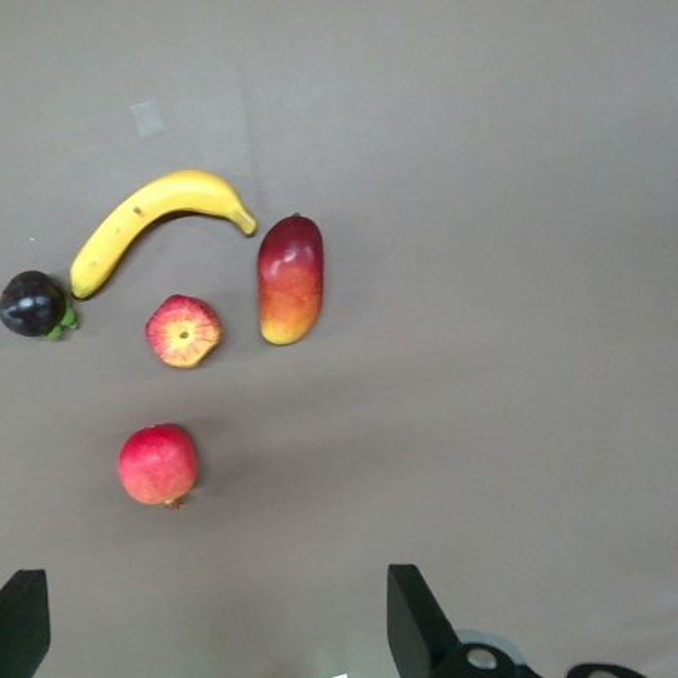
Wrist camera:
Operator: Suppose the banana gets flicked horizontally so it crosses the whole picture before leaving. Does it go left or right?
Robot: right
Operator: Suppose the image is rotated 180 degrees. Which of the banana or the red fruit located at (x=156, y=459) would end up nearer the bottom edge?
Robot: the banana
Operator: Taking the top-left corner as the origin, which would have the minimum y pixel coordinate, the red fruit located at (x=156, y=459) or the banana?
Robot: the banana
